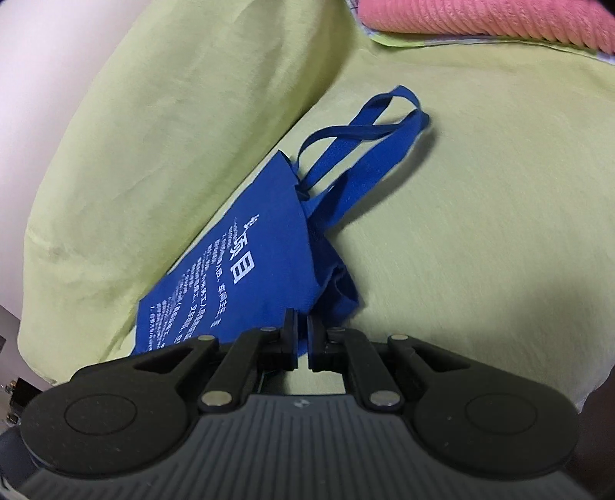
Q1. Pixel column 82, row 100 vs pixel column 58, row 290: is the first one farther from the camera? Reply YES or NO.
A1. NO.

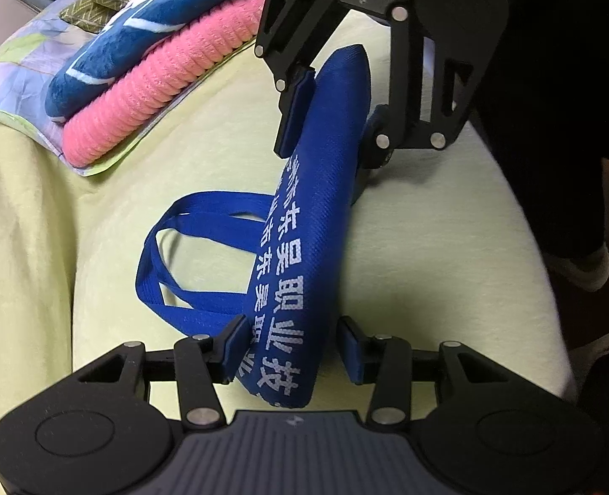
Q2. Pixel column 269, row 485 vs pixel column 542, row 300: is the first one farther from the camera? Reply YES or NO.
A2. NO.

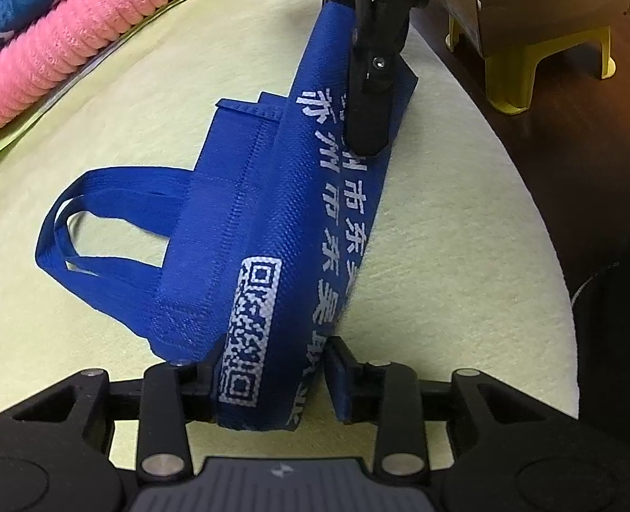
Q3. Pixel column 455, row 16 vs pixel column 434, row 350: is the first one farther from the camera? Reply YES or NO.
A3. YES.

